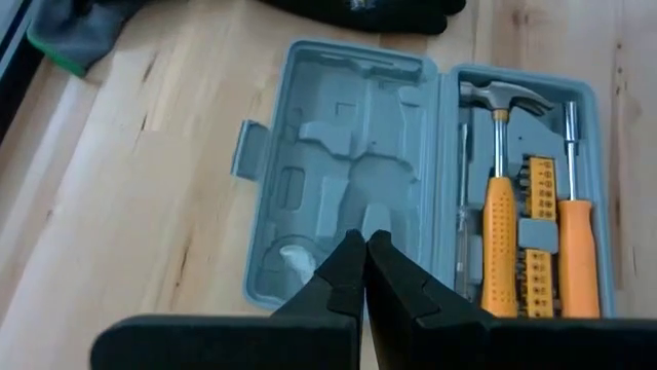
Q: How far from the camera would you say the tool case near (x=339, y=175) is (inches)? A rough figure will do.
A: 10 inches
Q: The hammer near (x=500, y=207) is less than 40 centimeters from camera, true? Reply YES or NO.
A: YES
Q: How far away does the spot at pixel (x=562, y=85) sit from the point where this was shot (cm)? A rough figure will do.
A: 26 centimeters
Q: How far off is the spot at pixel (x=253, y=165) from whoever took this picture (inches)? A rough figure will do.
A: 9 inches
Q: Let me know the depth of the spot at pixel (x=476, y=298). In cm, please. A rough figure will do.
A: 23 centimeters
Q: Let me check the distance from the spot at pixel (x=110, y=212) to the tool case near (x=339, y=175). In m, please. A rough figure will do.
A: 0.17 meters
